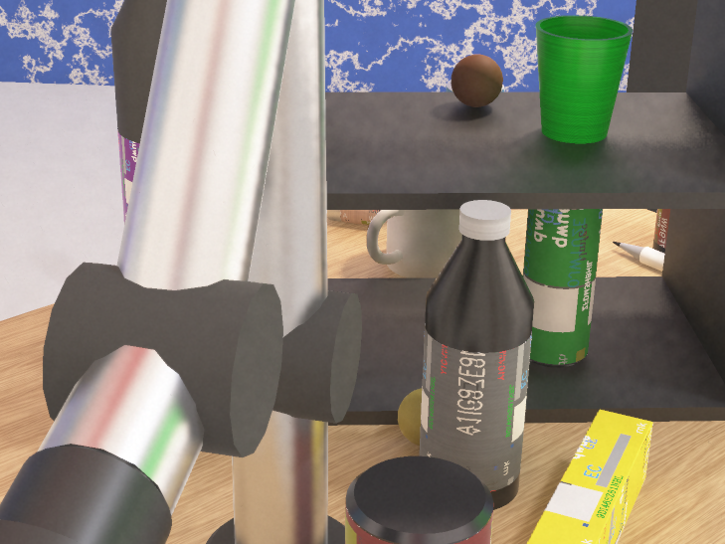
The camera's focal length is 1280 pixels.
**Question:** checking depth order, the bottle at (478, 354) or the ball at (476, 81) nearer the camera?
**Answer:** bottle

**Question:** How far is the cup at (579, 75) from me, looking through this camera? Answer in inches. Number only.
**Answer:** 35

**Question:** Estimate how far from the lens the spot at pixel (486, 284) is. Answer in inches. Number only.
**Answer:** 30

**Question:** distance camera the can at (561, 281)
Answer in inches. Number only.
**Answer:** 36

**Question:** I'm trying to tell which is farther from the camera, the spot at pixel (466, 435) or the spot at pixel (418, 214).
**Answer:** spot at pixel (418, 214)

**Question:** What's the depth to the spot at pixel (704, 245)? Answer in inches. Number only.
**Answer:** 39

